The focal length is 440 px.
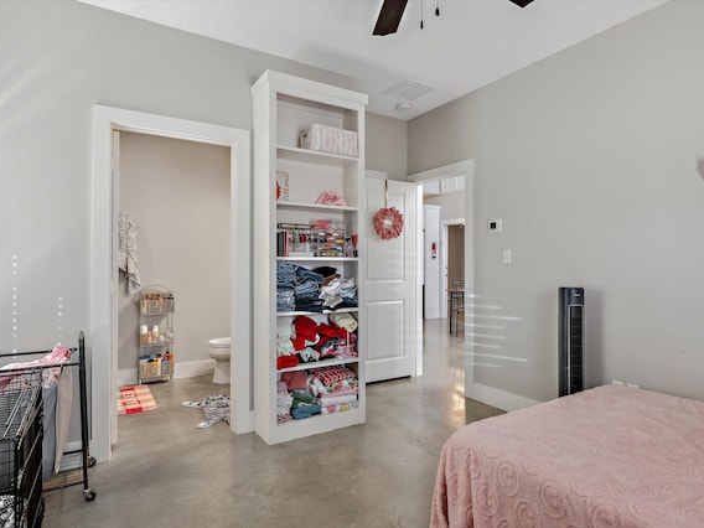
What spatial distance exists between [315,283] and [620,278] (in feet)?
6.88

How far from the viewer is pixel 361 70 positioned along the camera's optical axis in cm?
365

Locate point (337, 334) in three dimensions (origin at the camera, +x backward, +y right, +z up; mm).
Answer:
(-3377, -105, -532)

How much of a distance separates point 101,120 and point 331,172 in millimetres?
1628

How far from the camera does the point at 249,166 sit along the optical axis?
3.29 m

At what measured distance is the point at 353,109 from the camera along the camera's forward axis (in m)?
3.44

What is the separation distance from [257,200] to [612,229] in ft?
8.15

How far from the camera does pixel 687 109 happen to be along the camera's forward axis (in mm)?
2558

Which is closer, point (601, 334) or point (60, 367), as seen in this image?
point (60, 367)

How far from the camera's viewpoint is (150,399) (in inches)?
158

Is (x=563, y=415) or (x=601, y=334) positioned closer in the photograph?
(x=563, y=415)

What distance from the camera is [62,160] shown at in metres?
2.69

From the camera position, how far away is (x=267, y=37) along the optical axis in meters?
3.15

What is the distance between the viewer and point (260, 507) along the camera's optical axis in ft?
7.35

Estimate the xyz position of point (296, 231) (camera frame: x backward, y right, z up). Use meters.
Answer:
(-3.39, -0.42, 0.25)

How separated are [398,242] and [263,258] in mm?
1908

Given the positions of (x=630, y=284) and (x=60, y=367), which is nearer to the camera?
(x=60, y=367)

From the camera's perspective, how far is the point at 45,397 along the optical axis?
7.43 ft

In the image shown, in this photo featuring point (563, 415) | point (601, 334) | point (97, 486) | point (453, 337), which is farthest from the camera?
point (453, 337)

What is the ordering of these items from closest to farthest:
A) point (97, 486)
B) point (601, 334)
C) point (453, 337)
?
point (97, 486), point (601, 334), point (453, 337)

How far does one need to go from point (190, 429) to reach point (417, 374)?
240 centimetres

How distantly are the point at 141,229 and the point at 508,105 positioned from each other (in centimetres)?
372

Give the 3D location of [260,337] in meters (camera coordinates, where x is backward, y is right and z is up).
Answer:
(-3.16, -0.64, -0.52)
